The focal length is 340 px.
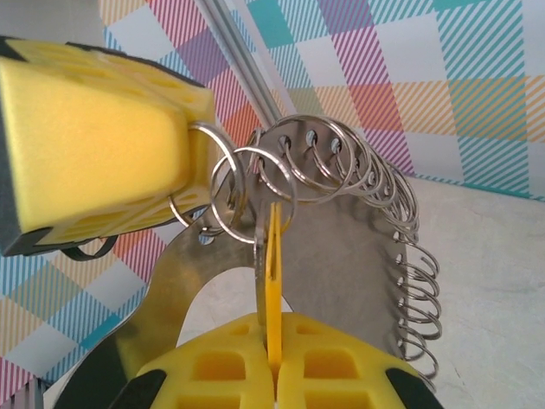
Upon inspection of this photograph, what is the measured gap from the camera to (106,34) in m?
0.588

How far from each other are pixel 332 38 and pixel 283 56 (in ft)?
0.460

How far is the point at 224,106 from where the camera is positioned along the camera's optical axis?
0.749 meters

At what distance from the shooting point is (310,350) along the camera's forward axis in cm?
7.0

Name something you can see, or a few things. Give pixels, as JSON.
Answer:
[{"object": "key", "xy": [273, 273]}]

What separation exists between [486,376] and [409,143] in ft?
1.181

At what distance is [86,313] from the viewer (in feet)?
2.235

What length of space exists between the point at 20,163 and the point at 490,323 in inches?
16.97

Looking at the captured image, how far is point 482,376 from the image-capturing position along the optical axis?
1.084ft

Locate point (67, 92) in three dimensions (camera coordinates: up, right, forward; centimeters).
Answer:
(2.0, -3.7, 6.1)

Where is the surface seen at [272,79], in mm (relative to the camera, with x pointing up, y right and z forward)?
(268, 1, 730)

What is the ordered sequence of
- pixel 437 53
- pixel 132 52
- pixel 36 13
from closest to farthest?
pixel 437 53, pixel 36 13, pixel 132 52

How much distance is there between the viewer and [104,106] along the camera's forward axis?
0.201 ft

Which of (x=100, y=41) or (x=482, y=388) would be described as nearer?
(x=482, y=388)

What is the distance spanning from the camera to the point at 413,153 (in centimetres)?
57.7

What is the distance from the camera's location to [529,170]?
446mm

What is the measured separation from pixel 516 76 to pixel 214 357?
459 millimetres

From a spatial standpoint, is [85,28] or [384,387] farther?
[85,28]
